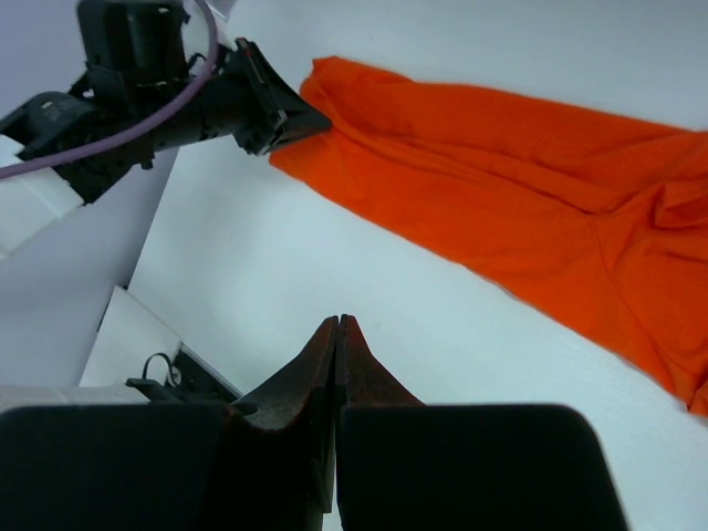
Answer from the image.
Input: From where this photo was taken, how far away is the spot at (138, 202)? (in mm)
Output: 706 mm
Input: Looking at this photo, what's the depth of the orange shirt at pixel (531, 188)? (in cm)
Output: 44.2 cm
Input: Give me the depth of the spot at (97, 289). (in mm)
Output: 726 mm
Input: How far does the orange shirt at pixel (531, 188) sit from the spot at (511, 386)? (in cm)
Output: 20.5 cm
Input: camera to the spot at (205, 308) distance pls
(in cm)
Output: 65.4 cm
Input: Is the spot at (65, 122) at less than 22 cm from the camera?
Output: no
